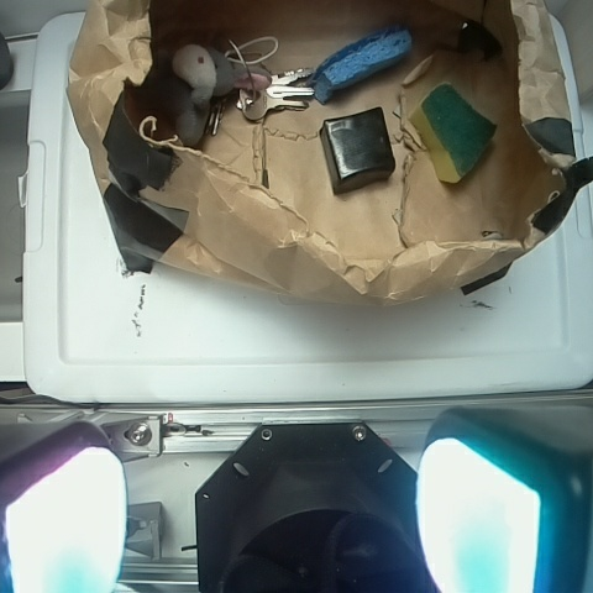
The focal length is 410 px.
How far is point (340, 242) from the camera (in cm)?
28.2
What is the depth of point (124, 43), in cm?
18.5
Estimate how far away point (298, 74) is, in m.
0.288
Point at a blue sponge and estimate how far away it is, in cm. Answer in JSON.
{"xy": [371, 54], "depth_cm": 26.3}
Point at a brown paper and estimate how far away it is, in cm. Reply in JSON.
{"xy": [256, 241], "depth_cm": 17.7}
